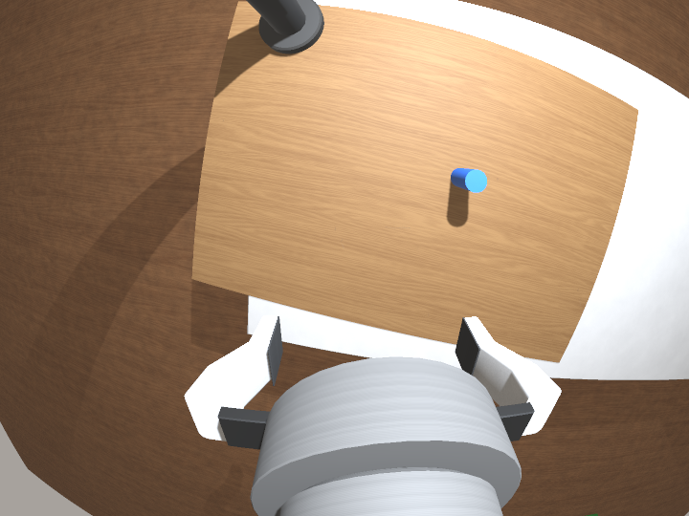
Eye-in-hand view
What lateral offset do the fingertips have to make up to be aligned with the cylinder seen at (469, 180)? No need to be exact. Answer: right 5 in
The point at (337, 33): lateral and vertical shift needed to align the TCP? No need to be exact. Answer: left 1 in / up 9 in
Whether the point at (515, 326) is to the gripper's right. (Y/N) Answer: Y
